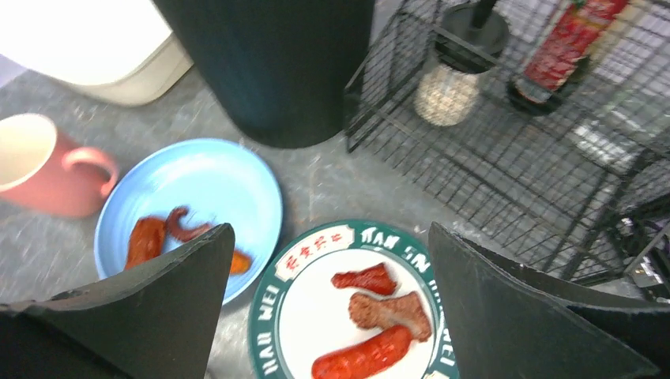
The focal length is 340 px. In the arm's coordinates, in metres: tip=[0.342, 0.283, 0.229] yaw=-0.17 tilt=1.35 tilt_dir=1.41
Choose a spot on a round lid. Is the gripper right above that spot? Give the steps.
Round lid: pixel (471, 21)
Spot straight below the gripper: (340, 303)
Gap right in the picture ≈ 0.117 m
Gap up in the picture ≈ 0.207 m
Picture right, in the arm's axes = (cos(yaw), sin(yaw)) = (cos(-0.17), sin(-0.17)) = (0.986, -0.169)
Picture up, in the arm's axes = (-sin(yaw), cos(yaw)) = (0.169, 0.986)
Move = gap right · picture right + gap up · picture up = 0.117 · (0.986, -0.169) + 0.207 · (0.169, 0.986) = (0.150, 0.184) m
Target = tip + move = (0.342, 0.283) + (0.150, 0.184) = (0.492, 0.467) m
Length of the move = √(0.150² + 0.184²) = 0.237 m
Lined up (within 0.02 m)? 0.237 ≥ 0.02, so no
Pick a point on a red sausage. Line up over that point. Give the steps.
Red sausage: pixel (366, 358)
Spot straight below the gripper: (340, 303)
Gap right in the picture ≈ 0.022 m
Gap up in the picture ≈ -0.050 m
Picture right, in the arm's axes = (cos(yaw), sin(yaw)) = (cos(-0.17), sin(-0.17)) = (0.986, -0.169)
Picture up, in the arm's axes = (-sin(yaw), cos(yaw)) = (0.169, 0.986)
Move = gap right · picture right + gap up · picture up = 0.022 · (0.986, -0.169) + (-0.050) · (0.169, 0.986) = (0.013, -0.053) m
Target = tip + move = (0.342, 0.283) + (0.013, -0.053) = (0.355, 0.230) m
Length of the move = √(0.013² + (-0.053)²) = 0.055 m
Lined up to begin with (within 0.02 m)? 0.055 ≥ 0.02, so no
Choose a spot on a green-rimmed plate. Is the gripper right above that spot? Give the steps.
Green-rimmed plate: pixel (301, 325)
Spot straight below the gripper: (340, 303)
Gap right in the picture ≈ -0.038 m
Gap up in the picture ≈ -0.021 m
Picture right, in the arm's axes = (cos(yaw), sin(yaw)) = (cos(-0.17), sin(-0.17)) = (0.986, -0.169)
Picture up, in the arm's axes = (-sin(yaw), cos(yaw)) = (0.169, 0.986)
Move = gap right · picture right + gap up · picture up = -0.038 · (0.986, -0.169) + (-0.021) · (0.169, 0.986) = (-0.041, -0.014) m
Target = tip + move = (0.342, 0.283) + (-0.041, -0.014) = (0.301, 0.269) m
Length of the move = √((-0.041)² + (-0.014)²) = 0.043 m
Lined up (within 0.02 m)? 0.043 ≥ 0.02, so no
